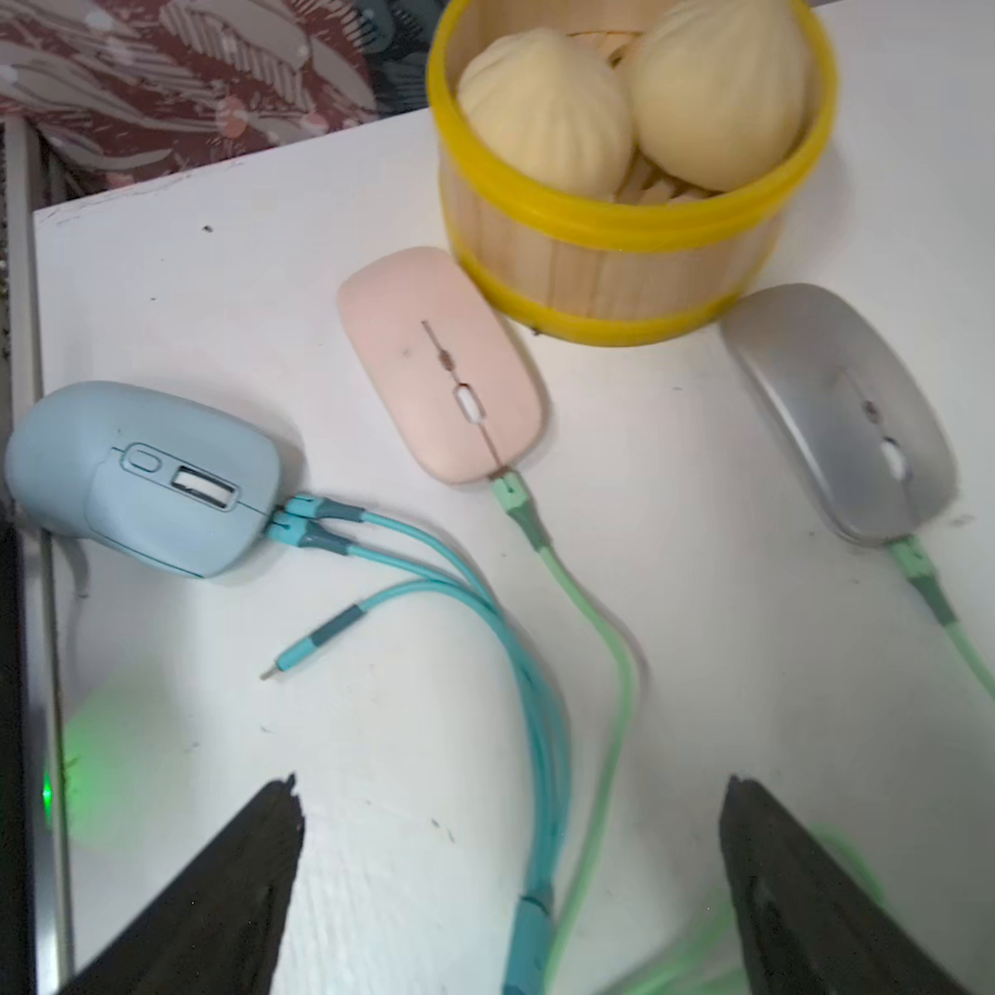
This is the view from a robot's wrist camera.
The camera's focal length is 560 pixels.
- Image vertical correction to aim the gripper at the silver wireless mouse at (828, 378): up
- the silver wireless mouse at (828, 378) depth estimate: 223 mm
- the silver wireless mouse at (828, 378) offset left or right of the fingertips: 124 mm right
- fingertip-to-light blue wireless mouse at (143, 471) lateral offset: 136 mm left
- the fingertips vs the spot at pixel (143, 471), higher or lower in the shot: lower
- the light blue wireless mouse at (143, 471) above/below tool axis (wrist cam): 3 mm up
